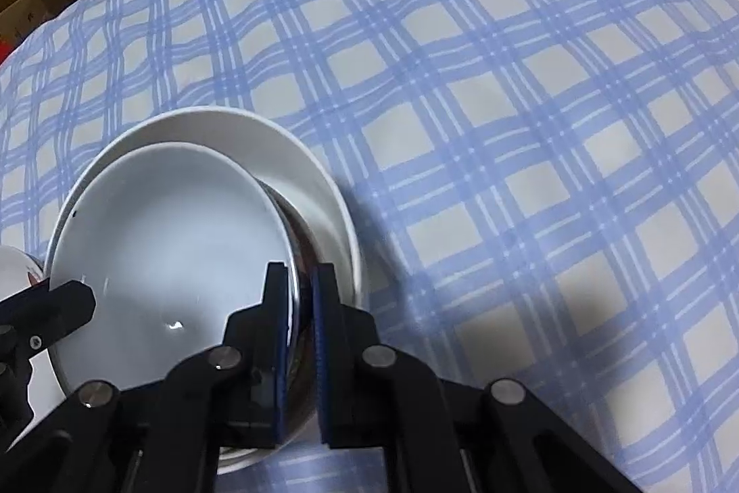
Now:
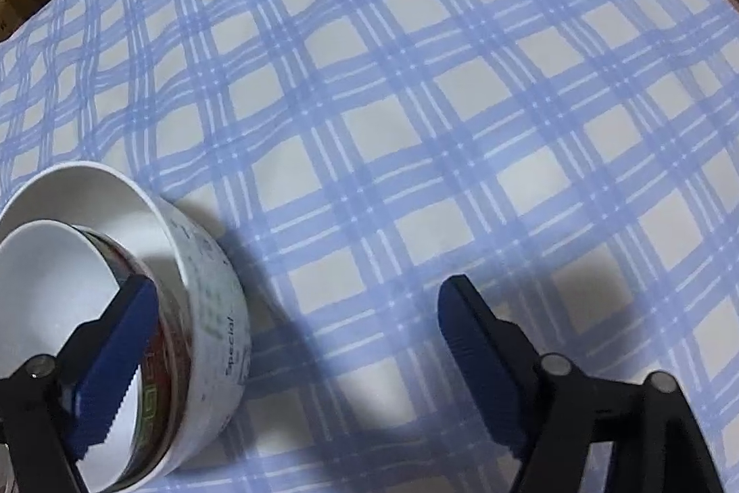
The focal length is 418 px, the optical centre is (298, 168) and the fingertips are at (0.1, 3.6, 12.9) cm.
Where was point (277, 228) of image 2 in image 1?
[395, 185]
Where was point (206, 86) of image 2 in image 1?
[302, 58]
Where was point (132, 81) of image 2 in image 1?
[215, 53]
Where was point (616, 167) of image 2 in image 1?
[675, 141]
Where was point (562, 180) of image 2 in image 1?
[635, 149]
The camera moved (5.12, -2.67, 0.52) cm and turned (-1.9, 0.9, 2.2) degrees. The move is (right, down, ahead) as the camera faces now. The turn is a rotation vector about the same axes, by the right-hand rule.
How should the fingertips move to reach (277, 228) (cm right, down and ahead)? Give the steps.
In image 1: (395, 185)
Lens distortion: small
With the camera's turn undone = (395, 185) rotated by (1.9, -0.9, -2.2) degrees = (388, 168)
Parallax in x = 388 - 277 = 111 px
Pixels from centre = 388 - 298 = 90 px
Depth = (focal length × move right - pixels from centre × move ahead) / parallax = (418 × 5.12 - 90 × 0.52) / 111 = (2140.16 - 46.8) / 111 = 2093.36 / 111 = 18.9 cm
Right of the camera = (x - centre x) × depth / focal length = (277 - 298) × 18.9 / 418 = -0.9 cm
Down from the camera = (y - centre y) × depth / focal length = (228 - 168) × 18.9 / 418 = 2.7 cm
From the fingertips = (right, down, depth) - fingertips = (-0.9, 2.7, 18.9) - (0.1, 3.6, 12.9) = (-1.0, -0.9, 6.0) cm
Between the fingers? no
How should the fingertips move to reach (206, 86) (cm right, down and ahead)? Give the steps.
In image 1: (302, 58)
Lens distortion: small
With the camera's turn undone = (302, 58) rotated by (1.9, -0.9, -2.2) degrees = (291, 43)
Parallax in x = 291 - 206 = 85 px
Pixels from centre = 291 - 298 = -7 px
Depth = (focal length × move right - pixels from centre × move ahead) / parallax = (418 × 5.12 - (-7) × 0.52) / 85 = (2140.16 - (-3.64)) / 85 = 2143.8 / 85 = 25.2 cm
Right of the camera ≈ -5.7 cm
Down from the camera ≈ -5.1 cm
From the fingertips = (right, down, depth) - fingertips = (-5.7, -5.1, 25.2) - (0.1, 3.6, 12.9) = (-5.8, -8.7, 12.3) cm
Between the fingers? no
